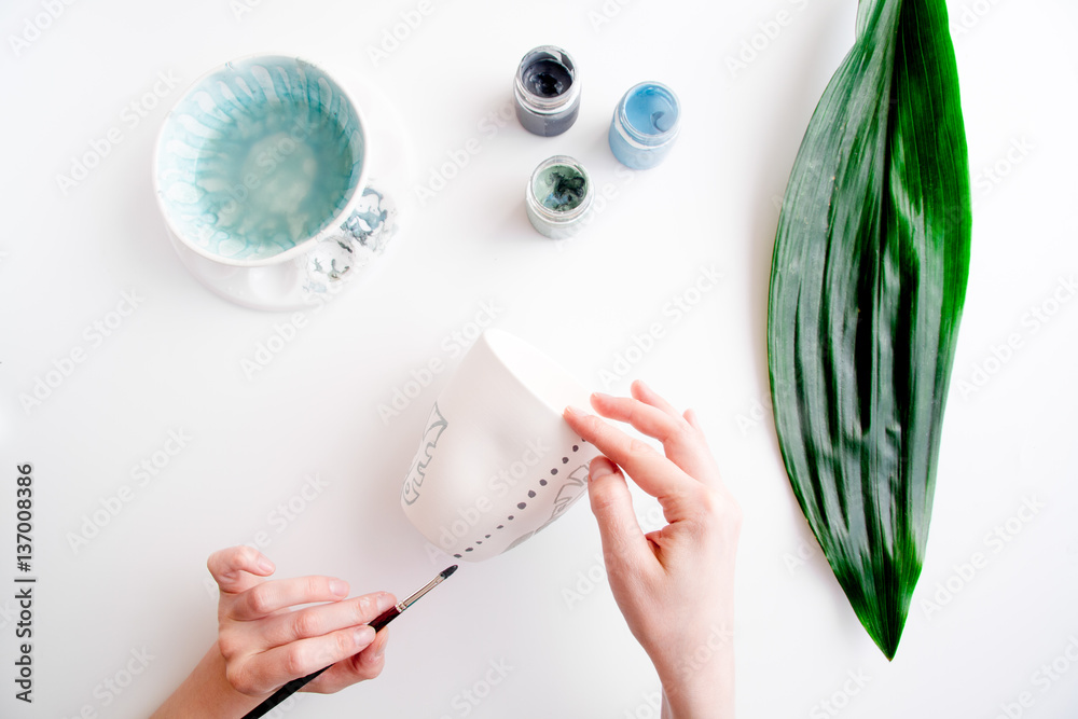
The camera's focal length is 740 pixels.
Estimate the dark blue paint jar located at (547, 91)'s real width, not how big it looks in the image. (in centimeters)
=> 3.0 cm.
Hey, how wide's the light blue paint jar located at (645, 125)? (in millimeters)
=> 31 mm.
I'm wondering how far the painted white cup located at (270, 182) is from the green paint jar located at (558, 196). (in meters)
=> 0.132 m.
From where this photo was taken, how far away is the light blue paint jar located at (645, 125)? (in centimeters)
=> 34.7 cm.
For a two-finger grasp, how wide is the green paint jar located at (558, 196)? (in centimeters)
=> 3.1 cm.
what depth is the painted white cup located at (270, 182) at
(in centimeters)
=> 33.6 cm.
